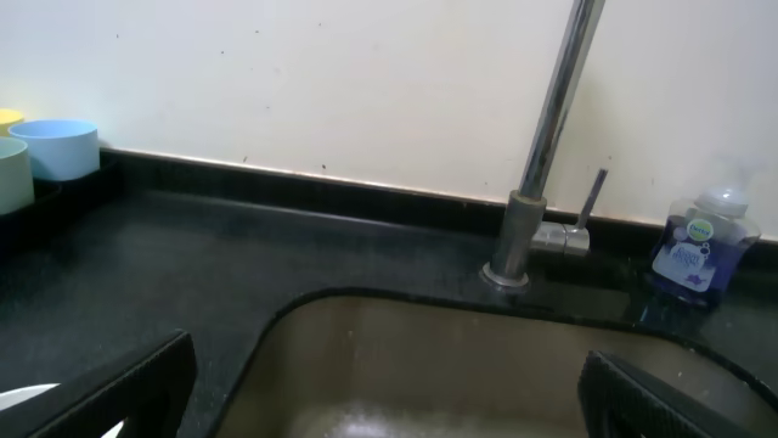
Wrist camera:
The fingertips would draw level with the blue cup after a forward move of 28 cm.
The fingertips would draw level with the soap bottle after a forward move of 23 cm.
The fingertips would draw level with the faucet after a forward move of 21 cm.
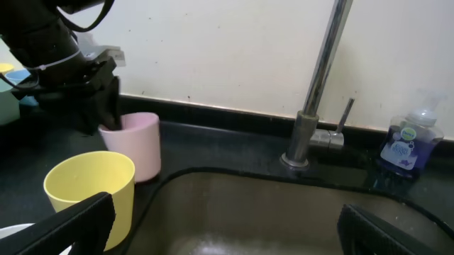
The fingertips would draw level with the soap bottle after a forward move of 23 cm.
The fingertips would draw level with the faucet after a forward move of 21 cm.
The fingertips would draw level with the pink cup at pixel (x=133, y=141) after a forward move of 14 cm.
